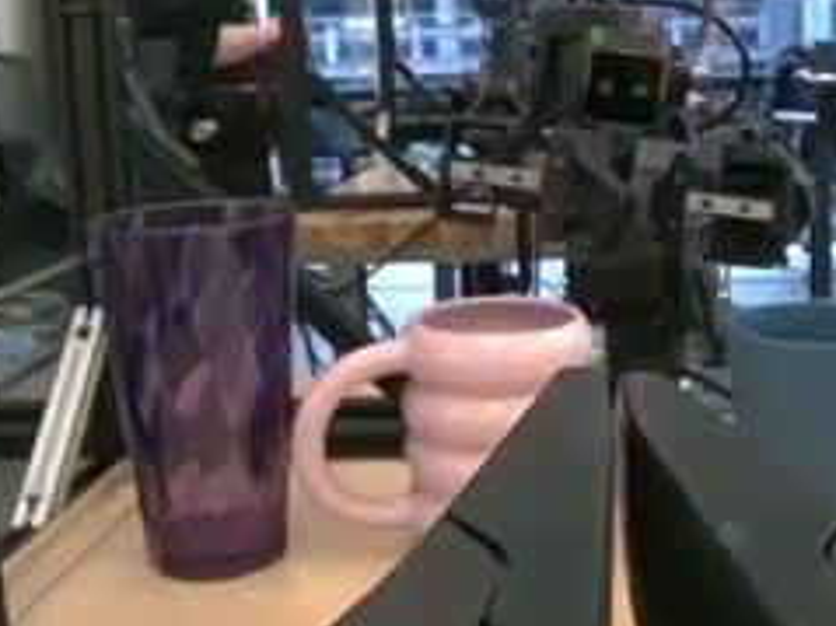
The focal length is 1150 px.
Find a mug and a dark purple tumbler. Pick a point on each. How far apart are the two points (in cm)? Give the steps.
Mug: pixel (484, 347), depth ≈ 48.5 cm
Dark purple tumbler: pixel (197, 260), depth ≈ 48.1 cm
Offset in the image plane ≈ 12.6 cm
Depth offset = 48.5 − 48.1 = 0.4 cm
Straight-line distance = √(offset in the image plane² + depth offset²) = √(12.6² + 0.4²) = 12.6 cm
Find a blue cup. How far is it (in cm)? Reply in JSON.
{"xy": [820, 351], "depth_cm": 46.6}
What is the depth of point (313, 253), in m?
1.790
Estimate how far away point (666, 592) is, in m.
0.090
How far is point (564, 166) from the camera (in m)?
0.595
